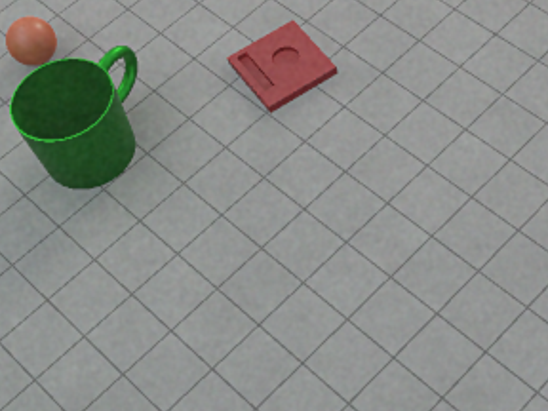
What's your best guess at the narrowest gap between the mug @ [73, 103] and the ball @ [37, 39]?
Roughly 5.8 centimeters

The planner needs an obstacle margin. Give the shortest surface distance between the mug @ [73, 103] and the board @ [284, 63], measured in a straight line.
Roughly 7.1 centimeters

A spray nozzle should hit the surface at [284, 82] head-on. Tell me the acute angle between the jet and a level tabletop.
Roughly 89°

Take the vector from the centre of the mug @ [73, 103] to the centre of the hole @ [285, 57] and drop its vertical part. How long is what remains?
Roughly 16.8 centimeters

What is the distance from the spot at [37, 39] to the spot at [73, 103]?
Roughly 6.7 centimeters

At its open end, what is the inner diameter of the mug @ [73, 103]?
Roughly 7.4 centimeters

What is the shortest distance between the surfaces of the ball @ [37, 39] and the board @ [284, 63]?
Roughly 14.2 centimeters

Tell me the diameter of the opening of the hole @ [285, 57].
Roughly 2.2 centimeters

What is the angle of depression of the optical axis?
Roughly 56°

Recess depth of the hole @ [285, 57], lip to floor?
Roughly 0.4 centimeters

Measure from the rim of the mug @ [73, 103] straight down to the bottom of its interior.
Roughly 6.1 centimeters

